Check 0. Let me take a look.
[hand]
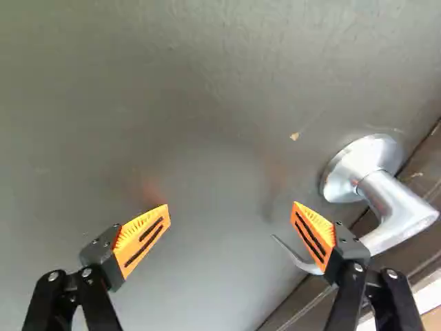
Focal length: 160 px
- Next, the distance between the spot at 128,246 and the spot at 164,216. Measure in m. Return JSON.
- {"answer_m": 0.059}
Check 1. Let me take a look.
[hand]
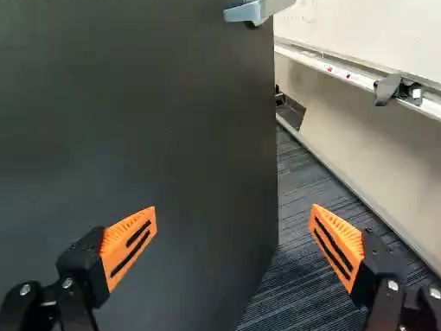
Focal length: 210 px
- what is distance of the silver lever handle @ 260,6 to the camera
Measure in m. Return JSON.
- {"answer_m": 0.281}
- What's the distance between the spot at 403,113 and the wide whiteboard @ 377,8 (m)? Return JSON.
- {"answer_m": 0.429}
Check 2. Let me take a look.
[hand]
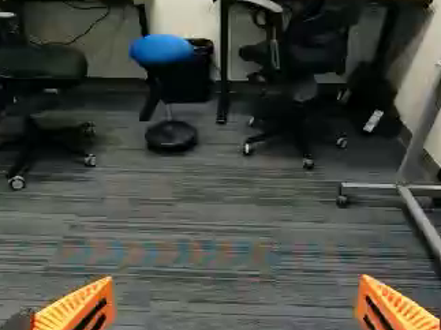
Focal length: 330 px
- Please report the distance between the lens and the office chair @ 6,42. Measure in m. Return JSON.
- {"answer_m": 1.816}
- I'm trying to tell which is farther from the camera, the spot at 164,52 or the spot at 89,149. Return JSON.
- {"answer": "spot at 89,149"}
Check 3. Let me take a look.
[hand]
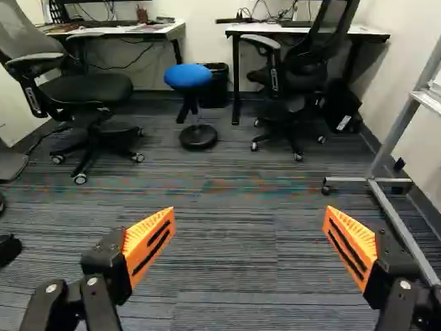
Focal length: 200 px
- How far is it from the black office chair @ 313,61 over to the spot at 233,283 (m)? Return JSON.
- {"answer_m": 1.319}
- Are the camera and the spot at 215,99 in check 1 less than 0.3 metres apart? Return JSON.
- {"answer": false}
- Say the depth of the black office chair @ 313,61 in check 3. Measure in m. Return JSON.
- {"answer_m": 1.171}
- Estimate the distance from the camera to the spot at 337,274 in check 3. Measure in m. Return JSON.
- {"answer_m": 0.880}
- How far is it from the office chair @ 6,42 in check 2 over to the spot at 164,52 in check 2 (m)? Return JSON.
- {"answer_m": 0.854}
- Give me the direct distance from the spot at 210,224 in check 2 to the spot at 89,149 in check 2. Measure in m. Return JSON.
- {"answer_m": 1.037}
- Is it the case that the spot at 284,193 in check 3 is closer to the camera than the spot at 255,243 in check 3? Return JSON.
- {"answer": false}
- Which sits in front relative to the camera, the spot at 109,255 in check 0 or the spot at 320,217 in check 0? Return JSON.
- {"answer": "spot at 109,255 in check 0"}
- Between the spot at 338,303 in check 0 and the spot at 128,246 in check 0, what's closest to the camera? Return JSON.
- {"answer": "spot at 338,303 in check 0"}
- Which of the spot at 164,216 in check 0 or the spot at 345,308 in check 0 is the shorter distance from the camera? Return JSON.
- {"answer": "spot at 345,308 in check 0"}
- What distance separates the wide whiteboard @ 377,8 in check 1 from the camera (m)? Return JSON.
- {"answer_m": 0.645}
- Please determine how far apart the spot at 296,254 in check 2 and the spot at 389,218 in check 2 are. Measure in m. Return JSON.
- {"answer_m": 0.538}
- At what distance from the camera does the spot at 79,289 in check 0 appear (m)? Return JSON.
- {"answer_m": 0.090}
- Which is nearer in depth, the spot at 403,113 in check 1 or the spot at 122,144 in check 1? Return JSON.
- {"answer": "spot at 122,144 in check 1"}
